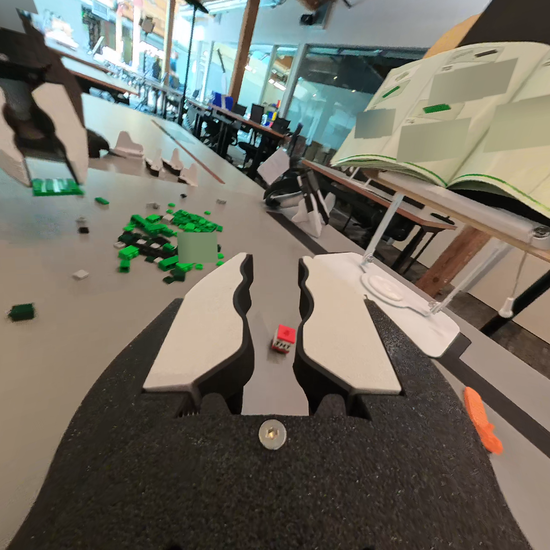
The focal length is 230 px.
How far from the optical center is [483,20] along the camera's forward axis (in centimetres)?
30.1

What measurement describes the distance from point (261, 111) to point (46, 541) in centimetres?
493.8

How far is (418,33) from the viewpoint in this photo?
3.193m

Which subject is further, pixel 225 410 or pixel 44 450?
pixel 44 450

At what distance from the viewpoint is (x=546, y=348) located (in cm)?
243.3

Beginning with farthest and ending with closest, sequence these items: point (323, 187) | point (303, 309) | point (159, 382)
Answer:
point (323, 187)
point (303, 309)
point (159, 382)

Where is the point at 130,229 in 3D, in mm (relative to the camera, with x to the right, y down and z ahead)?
(-176, -55, 280)

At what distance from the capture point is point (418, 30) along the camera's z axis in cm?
318.0

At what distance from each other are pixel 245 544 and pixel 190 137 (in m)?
1.435

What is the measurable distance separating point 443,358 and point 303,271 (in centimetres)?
28.9

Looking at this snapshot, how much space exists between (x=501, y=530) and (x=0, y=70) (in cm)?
39.4

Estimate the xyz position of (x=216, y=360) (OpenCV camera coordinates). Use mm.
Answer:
(-17, 25, 68)

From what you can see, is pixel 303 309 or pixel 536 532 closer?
pixel 303 309

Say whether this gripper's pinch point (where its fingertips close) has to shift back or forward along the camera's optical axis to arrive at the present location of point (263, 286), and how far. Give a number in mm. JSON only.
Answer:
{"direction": "forward", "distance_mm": 143}

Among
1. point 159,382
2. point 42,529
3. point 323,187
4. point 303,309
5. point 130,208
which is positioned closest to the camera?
point 42,529

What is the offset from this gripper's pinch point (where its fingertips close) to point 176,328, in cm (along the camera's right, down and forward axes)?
(-3.4, 2.8, -6.4)

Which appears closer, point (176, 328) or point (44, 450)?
point (176, 328)

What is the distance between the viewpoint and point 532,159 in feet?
0.721

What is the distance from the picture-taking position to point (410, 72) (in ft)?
1.141

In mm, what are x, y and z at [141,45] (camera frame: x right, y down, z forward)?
(-2819, -4858, 4889)

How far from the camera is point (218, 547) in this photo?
36mm

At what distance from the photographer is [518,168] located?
222 mm

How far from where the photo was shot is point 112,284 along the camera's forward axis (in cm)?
20.6

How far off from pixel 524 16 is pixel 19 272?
0.592 metres

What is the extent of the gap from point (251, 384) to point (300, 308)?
98mm

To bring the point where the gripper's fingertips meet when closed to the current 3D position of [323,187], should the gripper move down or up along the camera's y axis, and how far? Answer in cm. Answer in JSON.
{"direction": "up", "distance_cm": 78.3}

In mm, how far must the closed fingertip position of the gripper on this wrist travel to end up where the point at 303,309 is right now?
50
